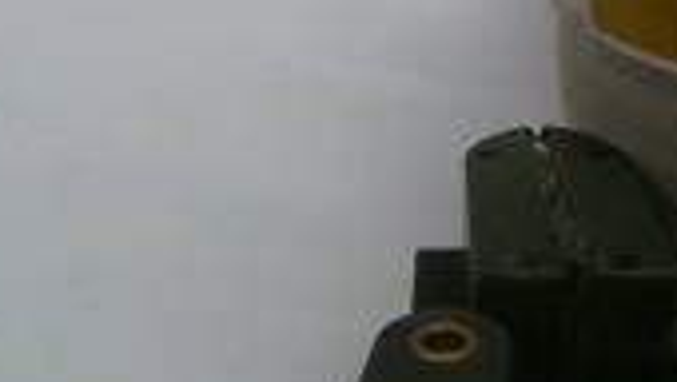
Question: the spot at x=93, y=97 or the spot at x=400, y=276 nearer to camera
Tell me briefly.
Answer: The spot at x=400, y=276 is closest.

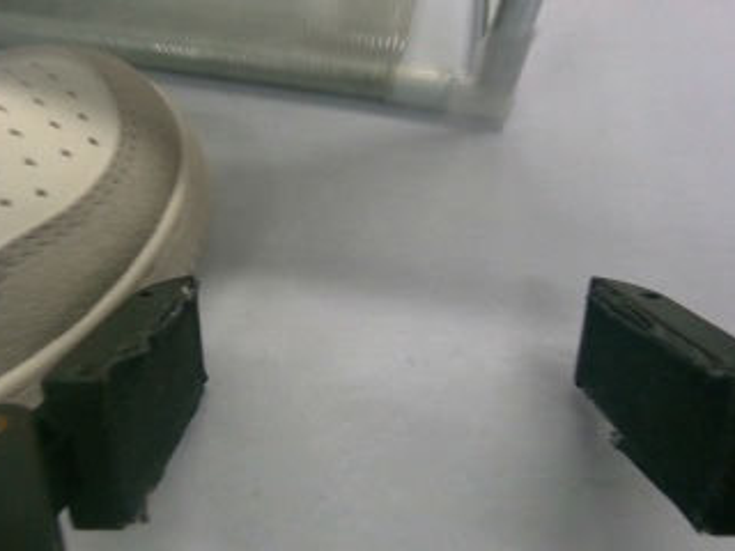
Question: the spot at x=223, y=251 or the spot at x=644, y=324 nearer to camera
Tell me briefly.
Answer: The spot at x=644, y=324 is closest.

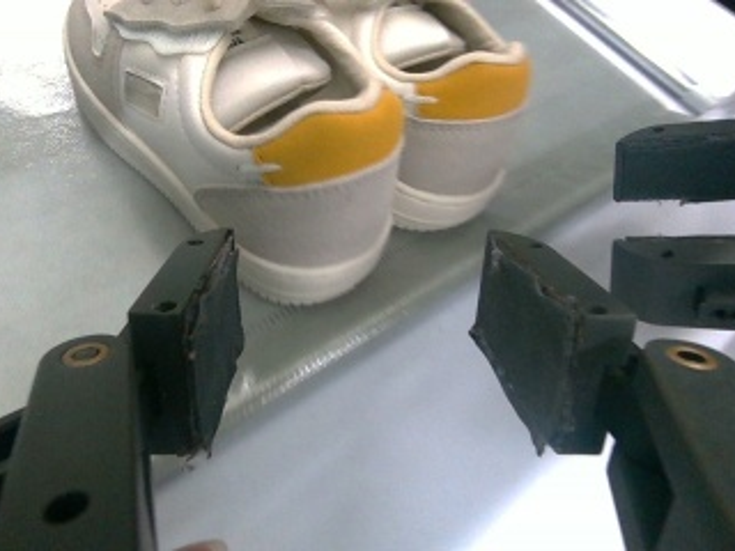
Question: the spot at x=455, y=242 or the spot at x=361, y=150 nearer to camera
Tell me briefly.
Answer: The spot at x=361, y=150 is closest.

